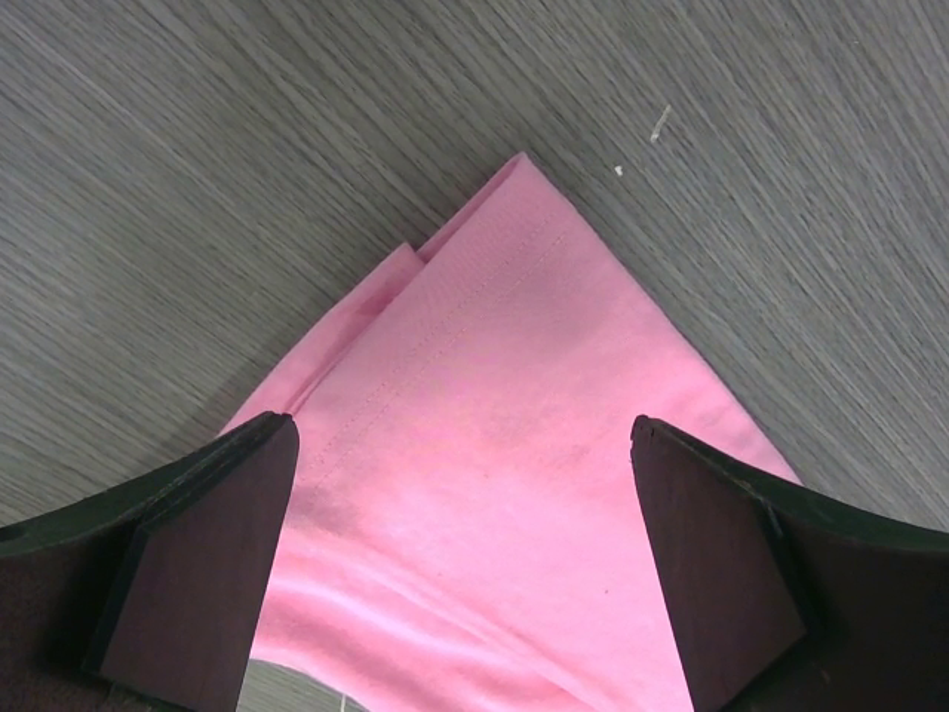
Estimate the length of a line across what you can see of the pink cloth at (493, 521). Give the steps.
Physical size ≈ 17.5 cm
Endpoints: (313, 675), (694, 351)
Apparent size = √((694 − 313)² + (675 − 351)²) = 500 px
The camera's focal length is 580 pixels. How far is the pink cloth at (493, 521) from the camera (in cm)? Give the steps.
Depth = focal length × physical size / apparent size = 580 × 17.5 / 500 = 20.3 cm
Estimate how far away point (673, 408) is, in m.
0.204
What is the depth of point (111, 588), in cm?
7.3
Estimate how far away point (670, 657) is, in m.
0.243
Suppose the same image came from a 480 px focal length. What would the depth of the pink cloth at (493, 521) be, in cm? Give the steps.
Depth = focal length × physical size / apparent size = 480 × 17.5 / 500 = 16.8 cm
